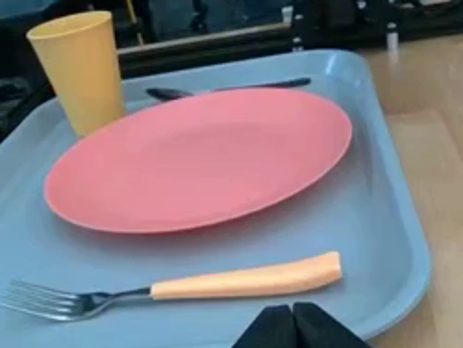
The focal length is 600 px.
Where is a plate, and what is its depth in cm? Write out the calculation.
Location: (219, 152)
Edges: (44, 195), (350, 127)
Size in pixels = √((350 - 44)² + (195 - 127)²) = 313 px
True size ≈ 23.8 cm
Distance = focal length · true size / size in pixels = 600 · 23.8 / 313 = 45.6 cm
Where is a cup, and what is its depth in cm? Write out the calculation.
Location: (71, 41)
Edges: (53, 84), (116, 53)
Size in pixels = √((116 - 53)² + (84 - 53)²) = 70 px
True size ≈ 6.6 cm
Distance = focal length · true size / size in pixels = 600 · 6.6 / 70 = 56.6 cm
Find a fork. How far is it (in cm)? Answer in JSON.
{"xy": [306, 274], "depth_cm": 32.6}
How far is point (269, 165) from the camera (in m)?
0.461
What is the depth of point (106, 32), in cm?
55.4
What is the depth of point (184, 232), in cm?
41.4
